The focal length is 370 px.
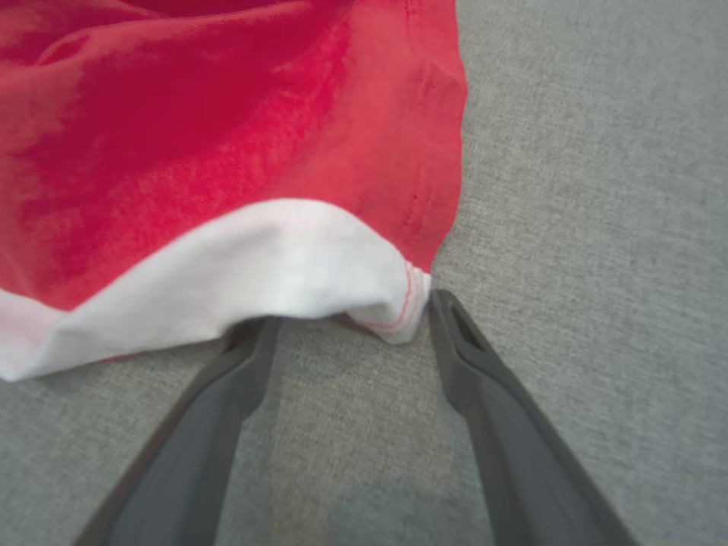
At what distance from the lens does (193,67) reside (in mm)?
98

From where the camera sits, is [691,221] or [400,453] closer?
[400,453]

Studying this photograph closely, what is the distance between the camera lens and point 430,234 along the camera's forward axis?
10.4cm

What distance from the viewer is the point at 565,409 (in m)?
0.095

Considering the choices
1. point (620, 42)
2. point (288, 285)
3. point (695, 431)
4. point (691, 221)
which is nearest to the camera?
point (288, 285)

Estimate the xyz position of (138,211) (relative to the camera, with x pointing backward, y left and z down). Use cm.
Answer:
(-10.3, 6.5, -1.8)

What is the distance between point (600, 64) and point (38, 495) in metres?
0.227

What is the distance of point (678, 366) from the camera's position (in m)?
0.099

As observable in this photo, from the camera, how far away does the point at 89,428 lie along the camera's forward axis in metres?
0.092

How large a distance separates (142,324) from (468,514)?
0.087 m

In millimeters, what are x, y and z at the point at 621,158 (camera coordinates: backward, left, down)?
(-125, -84, -37)

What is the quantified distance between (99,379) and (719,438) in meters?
0.160

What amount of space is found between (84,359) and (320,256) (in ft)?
0.225

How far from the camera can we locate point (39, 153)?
0.278ft

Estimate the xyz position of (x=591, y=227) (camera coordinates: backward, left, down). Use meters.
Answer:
(-0.114, -0.068, -0.013)

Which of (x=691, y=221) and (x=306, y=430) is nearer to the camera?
(x=306, y=430)

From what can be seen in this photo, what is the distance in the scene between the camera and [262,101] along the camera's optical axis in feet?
0.362

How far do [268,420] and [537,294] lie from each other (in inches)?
3.12

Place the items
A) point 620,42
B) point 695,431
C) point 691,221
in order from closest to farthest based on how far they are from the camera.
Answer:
point 695,431 < point 691,221 < point 620,42

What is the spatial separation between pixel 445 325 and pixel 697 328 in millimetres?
72

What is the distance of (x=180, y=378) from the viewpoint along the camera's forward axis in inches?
3.78

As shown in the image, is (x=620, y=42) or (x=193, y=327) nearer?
(x=193, y=327)

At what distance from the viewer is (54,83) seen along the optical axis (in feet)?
0.259
